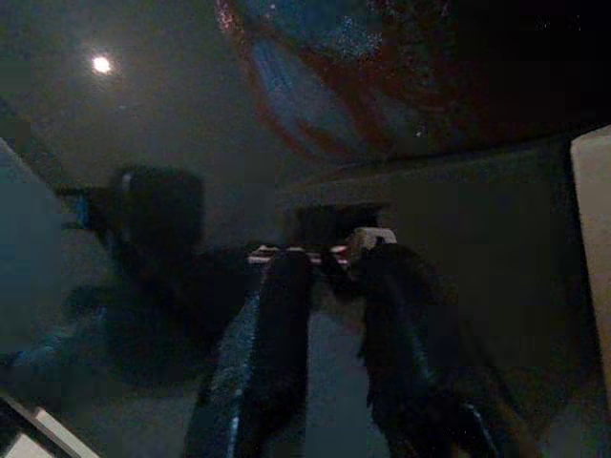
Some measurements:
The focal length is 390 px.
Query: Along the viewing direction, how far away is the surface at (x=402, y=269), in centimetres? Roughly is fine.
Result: 8
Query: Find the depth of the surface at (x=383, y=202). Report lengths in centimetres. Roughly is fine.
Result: 12
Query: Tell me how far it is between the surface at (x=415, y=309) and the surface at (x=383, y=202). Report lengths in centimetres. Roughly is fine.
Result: 6
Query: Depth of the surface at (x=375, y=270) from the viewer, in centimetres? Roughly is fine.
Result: 8
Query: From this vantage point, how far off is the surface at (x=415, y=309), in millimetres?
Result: 65
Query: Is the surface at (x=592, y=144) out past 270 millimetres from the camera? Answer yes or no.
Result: No.
